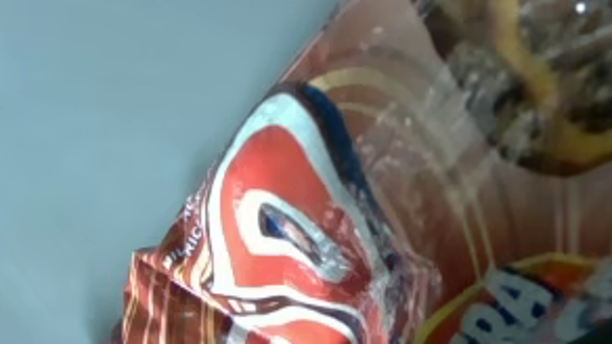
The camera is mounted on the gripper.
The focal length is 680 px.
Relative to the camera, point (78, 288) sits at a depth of 12.7 centimeters.
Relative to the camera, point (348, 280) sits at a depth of 8.9 centimeters.
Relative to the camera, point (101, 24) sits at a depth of 10.3 centimeters.
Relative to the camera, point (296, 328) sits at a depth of 9.7 centimeters.
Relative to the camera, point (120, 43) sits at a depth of 10.2 centimeters.
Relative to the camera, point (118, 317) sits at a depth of 12.2 centimeters.
